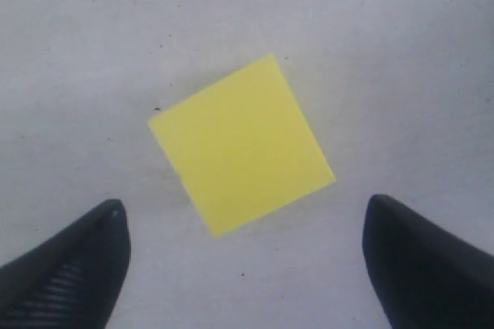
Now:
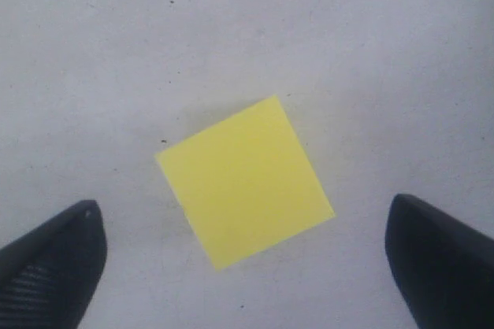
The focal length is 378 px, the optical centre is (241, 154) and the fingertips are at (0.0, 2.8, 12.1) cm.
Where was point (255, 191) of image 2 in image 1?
[252, 157]
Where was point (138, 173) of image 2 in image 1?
[132, 142]
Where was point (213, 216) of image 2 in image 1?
[209, 182]
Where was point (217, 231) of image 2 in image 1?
[213, 197]
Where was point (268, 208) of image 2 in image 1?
[265, 173]
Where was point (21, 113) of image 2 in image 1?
[9, 81]
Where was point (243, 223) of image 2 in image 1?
[240, 189]
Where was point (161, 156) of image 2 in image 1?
[154, 123]
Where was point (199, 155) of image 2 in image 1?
[193, 119]
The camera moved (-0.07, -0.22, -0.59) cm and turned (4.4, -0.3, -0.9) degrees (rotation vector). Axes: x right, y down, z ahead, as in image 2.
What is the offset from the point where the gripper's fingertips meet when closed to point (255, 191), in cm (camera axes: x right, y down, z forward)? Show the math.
Same point in image 1: (252, 157)
Lens distortion: small
Corrected for the turn = (252, 157) rotated by (-4.4, 0.3, 0.9) degrees = (254, 186)
Parallax in y = 186 - 191 = -5 px, too small to triangulate
Estimated depth ≈ 16.7 cm
Right of the camera = (x - centre x) · depth / focal length = (255 - 241) · 16.7 / 378 = 0.6 cm
Down from the camera = (y - centre y) · depth / focal length = (191 - 154) · 16.7 / 378 = 1.6 cm
From the fingertips = (right, down, depth) - fingertips = (0.6, 1.6, 16.7) - (0.0, 2.8, 12.1) = (0.6, -1.2, 4.6) cm
Between the fingers? no
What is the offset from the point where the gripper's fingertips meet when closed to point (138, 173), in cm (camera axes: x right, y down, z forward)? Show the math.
Same point in image 1: (132, 142)
Lens distortion: small
Corrected for the turn = (132, 142) rotated by (-4.4, 0.3, 0.9) degrees = (134, 169)
Parallax in x = 134 - 138 = -4 px, too small to triangulate
Estimated depth ≈ 23.4 cm
Right of the camera = (x - centre x) · depth / focal length = (138 - 241) · 23.4 / 378 = -6.4 cm
Down from the camera = (y - centre y) · depth / focal length = (173 - 154) · 23.4 / 378 = 1.2 cm
From the fingertips = (right, down, depth) - fingertips = (-6.4, 1.2, 23.4) - (0.0, 2.8, 12.1) = (-6.4, -1.6, 11.3) cm
Between the fingers? no
